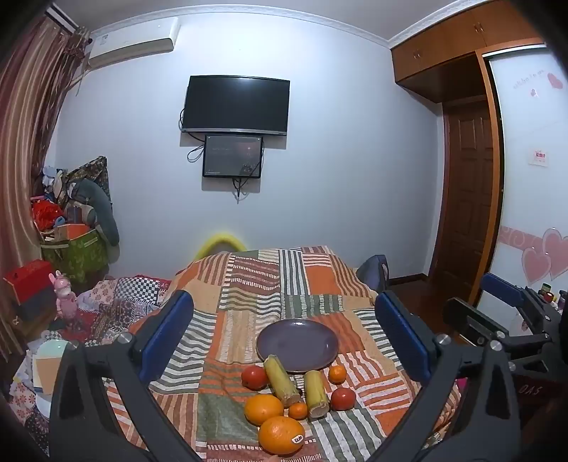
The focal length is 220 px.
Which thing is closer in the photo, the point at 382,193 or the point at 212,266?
the point at 212,266

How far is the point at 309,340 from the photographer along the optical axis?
48.0 cm

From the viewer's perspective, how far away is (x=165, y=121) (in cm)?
125.3

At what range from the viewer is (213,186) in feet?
4.748

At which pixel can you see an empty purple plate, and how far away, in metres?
[297, 345], 0.464 metres

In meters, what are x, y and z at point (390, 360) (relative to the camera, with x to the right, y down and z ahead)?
(0.237, 0.293, 0.382)

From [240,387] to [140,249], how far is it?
1481 mm

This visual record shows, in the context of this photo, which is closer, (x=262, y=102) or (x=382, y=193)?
(x=262, y=102)

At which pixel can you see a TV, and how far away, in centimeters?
(236, 105), 128.4 centimeters

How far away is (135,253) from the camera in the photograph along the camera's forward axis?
1.397 meters

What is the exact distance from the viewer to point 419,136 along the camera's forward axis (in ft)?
5.702

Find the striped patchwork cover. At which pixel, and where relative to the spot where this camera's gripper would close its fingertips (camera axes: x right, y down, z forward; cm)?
[249, 284], offset (-11.8, 15.0, 57.4)

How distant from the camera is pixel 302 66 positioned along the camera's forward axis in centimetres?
137.2

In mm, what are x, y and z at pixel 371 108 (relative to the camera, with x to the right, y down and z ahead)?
(748, -1042, 1570)

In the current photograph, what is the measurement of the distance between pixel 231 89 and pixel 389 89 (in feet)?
4.713

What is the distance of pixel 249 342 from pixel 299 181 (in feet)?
4.214

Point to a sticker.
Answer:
(298, 439)

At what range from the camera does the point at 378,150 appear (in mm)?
1667

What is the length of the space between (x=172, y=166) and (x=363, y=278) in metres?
1.673

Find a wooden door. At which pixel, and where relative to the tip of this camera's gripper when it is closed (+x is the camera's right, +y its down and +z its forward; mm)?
[469,199], offset (1766, -320, 1386)

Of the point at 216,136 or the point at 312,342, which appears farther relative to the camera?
the point at 216,136

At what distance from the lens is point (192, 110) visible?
122.1 cm
